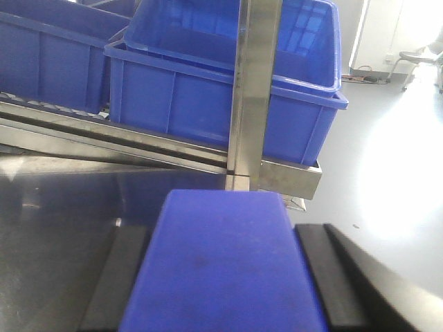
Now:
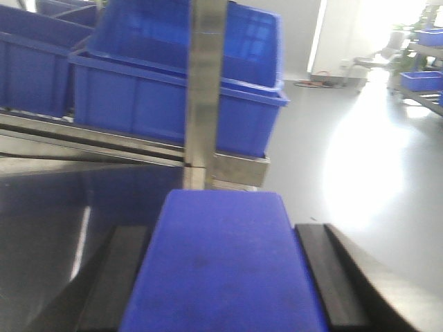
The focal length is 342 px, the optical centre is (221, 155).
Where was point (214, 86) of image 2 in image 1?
[265, 85]
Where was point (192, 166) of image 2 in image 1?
[234, 174]
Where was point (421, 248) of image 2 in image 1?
out of view
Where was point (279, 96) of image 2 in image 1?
[337, 97]
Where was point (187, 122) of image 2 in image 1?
[232, 124]
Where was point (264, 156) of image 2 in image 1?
[316, 165]
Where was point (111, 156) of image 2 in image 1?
[146, 159]
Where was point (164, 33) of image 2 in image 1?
[206, 24]
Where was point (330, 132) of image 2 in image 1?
[372, 131]
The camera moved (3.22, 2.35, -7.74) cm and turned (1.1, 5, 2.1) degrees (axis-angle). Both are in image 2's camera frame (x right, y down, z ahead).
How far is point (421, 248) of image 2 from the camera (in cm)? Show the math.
Same point in image 1: out of view, so can't triangulate
Estimated depth: about 164.1 cm
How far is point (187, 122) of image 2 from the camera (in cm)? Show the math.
Same point in image 1: (232, 124)
Lens distortion: small
Corrected for the turn = (232, 124) rotated by (-1.1, -5, -2.1) degrees = (201, 131)
Disparity in x = 201 - 187 = 14 px
Pixels from centre = 201 - 221 = -20 px
Depth = (focal length * move right - pixels from centre * move ahead) / disparity = (342 * 3.22 - (-20) * (-7.74)) / 14 = (1101.24 - 154.8) / 14 = 946.44 / 14 = 67.6 cm
